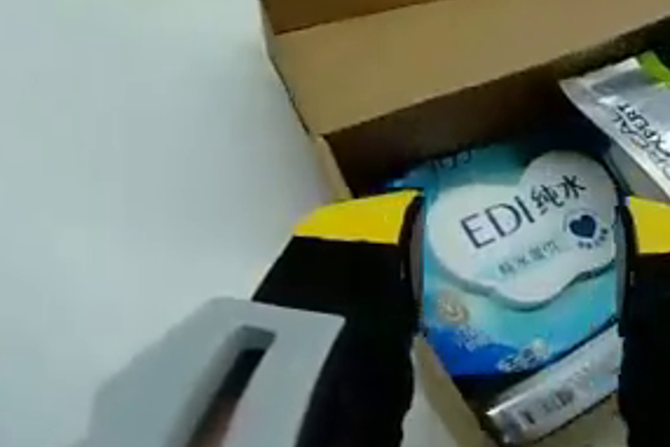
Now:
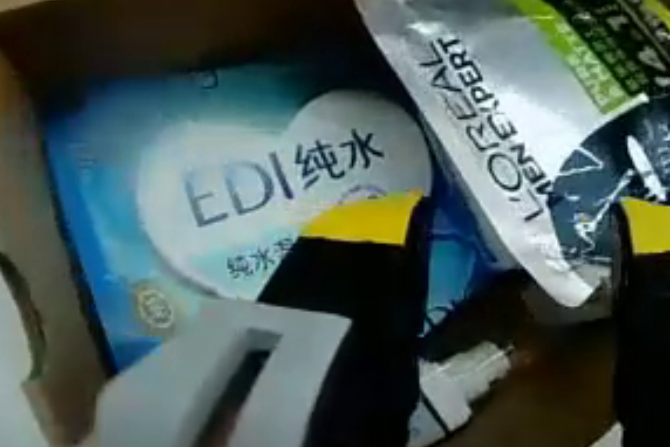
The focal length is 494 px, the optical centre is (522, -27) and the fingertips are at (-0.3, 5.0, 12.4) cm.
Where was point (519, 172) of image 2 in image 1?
out of view
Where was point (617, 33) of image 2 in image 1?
out of view
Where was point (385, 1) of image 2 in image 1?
[579, 87]
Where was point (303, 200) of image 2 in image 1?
[541, 222]
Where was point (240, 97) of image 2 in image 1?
[485, 164]
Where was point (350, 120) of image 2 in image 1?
[560, 169]
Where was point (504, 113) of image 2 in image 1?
[666, 142]
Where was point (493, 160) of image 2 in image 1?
[665, 168]
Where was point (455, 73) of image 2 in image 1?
[631, 123]
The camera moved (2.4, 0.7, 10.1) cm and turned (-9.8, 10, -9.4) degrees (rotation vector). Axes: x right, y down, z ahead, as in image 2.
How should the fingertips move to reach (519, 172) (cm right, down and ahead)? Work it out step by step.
In image 1: out of view, so can't triangulate
Estimated depth ≈ 13.4 cm
Right of the camera ≈ -0.1 cm
Down from the camera ≈ 5.7 cm
From the fingertips = (right, down, depth) - fingertips = (-0.1, 5.7, 13.4) - (-0.3, 5.0, 12.4) = (0.2, 0.7, 1.0) cm
Would the fingertips close on that exact spot? maybe
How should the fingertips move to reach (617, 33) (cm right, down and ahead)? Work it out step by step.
In image 1: out of view, so can't triangulate
Estimated depth ≈ 20.1 cm
Right of the camera = (x - centre x) · depth / focal length = (617 - 522) · 20.1 / 494 = 3.9 cm
Down from the camera = (y - centre y) · depth / focal length = (33 - (-27)) · 20.1 / 494 = 2.4 cm
From the fingertips = (right, down, depth) - fingertips = (3.9, 2.4, 20.1) - (-0.3, 5.0, 12.4) = (4.2, -2.6, 7.7) cm
Would the fingertips close on that exact spot? no
